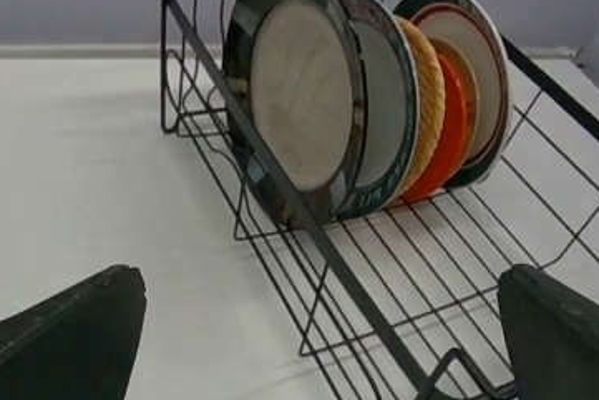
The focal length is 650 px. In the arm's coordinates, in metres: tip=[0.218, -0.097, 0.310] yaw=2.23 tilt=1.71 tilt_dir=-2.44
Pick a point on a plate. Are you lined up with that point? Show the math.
Plate: at (292, 50)
Where the gripper would land if it went straight down: below the image
Gap right in the image ≈ 0.003 m
Gap up in the image ≈ 0.377 m
Image right, in the arm's axes = (cos(yaw), sin(yaw)) = (cos(2.23), sin(2.23)) = (-0.612, 0.790)
Image up, in the arm's axes = (-sin(yaw), cos(yaw)) = (-0.790, -0.612)
Move = gap right × image right + gap up × image up = 0.003 × (-0.612, 0.790) + 0.377 × (-0.790, -0.612) = (-0.300, -0.228) m
New position = tip + move = (0.218, -0.097) + (-0.300, -0.228) = (-0.082, -0.325) m
Distance to move = √((-0.300)² + (-0.228)²) = 0.377 m
Lined up (within 0.02 m)? 0.377 ≥ 0.02, so no
